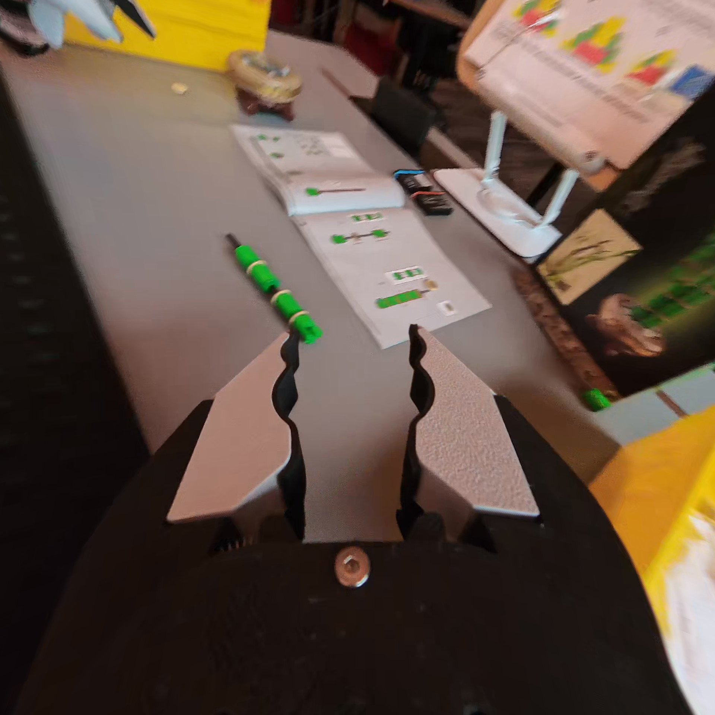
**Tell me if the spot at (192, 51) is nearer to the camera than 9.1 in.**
No

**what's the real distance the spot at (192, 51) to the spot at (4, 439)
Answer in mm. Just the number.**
588

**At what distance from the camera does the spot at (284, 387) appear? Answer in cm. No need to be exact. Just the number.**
10

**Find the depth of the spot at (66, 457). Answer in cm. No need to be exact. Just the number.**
15

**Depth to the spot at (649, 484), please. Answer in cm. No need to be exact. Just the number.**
20

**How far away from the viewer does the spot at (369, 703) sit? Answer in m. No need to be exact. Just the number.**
0.04

